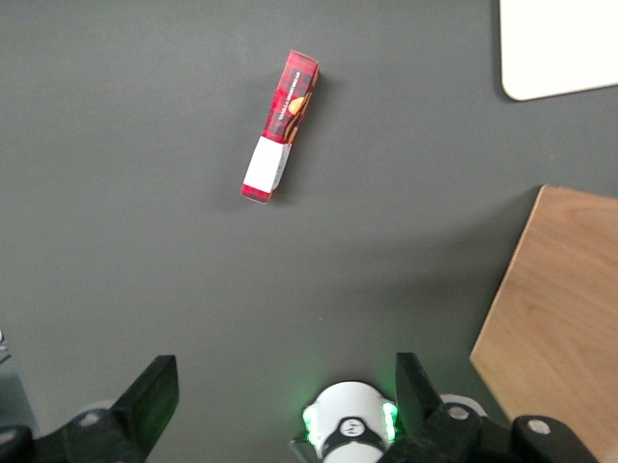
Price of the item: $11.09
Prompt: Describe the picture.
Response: A slim red and white box lies on a grey surface, with a wooden panel and a white object at the right and black and white gripper parts with a green glow at the bottom.

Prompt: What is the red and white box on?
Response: On a grey surface.

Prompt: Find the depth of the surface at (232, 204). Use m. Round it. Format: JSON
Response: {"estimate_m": 0.65}

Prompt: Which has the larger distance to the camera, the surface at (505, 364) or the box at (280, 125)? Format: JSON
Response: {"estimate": "surface at (505, 364)"}

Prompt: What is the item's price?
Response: The item's price is $11.09.

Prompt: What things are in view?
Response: A red and white box, a wooden panel, a white object with a rounded corner, and parts of a robot gripper are in view.

